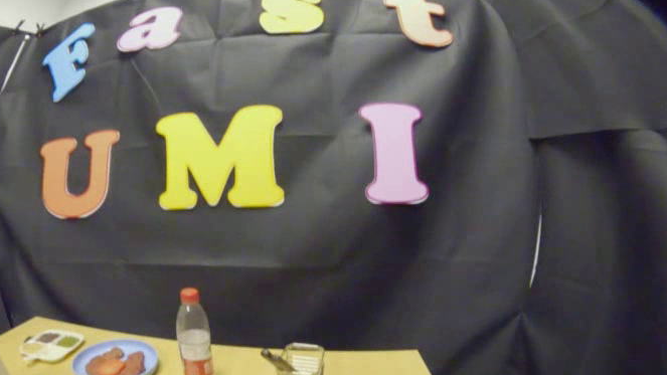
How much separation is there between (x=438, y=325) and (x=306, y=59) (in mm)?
926

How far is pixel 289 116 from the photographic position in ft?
2.757

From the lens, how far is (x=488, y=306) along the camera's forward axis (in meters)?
0.794

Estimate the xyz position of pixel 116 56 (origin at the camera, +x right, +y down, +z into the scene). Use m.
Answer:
(-0.675, -0.571, 0.825)

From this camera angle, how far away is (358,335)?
798 millimetres

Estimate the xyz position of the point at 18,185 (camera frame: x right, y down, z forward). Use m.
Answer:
(-1.064, -0.106, 0.726)

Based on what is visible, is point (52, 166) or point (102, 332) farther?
point (52, 166)

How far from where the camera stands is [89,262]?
29.76 inches

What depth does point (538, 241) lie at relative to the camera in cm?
79.0

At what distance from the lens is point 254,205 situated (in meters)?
0.818

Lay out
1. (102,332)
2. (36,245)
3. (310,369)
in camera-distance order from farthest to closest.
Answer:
1. (36,245)
2. (102,332)
3. (310,369)

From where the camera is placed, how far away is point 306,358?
1.537 feet

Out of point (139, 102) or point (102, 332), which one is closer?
point (102, 332)

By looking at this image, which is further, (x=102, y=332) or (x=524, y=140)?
(x=524, y=140)

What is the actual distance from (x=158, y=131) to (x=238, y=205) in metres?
0.354

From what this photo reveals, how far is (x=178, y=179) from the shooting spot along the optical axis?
0.818 meters

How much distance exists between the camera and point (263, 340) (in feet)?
2.543

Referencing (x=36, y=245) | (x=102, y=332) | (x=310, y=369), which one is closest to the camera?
(x=310, y=369)

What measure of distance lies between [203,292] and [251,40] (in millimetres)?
853

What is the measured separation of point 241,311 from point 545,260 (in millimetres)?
873

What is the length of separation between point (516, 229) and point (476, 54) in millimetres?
611

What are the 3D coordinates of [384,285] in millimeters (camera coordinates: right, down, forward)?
(141, 287, 813)

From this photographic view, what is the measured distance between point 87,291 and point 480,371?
1.282 meters
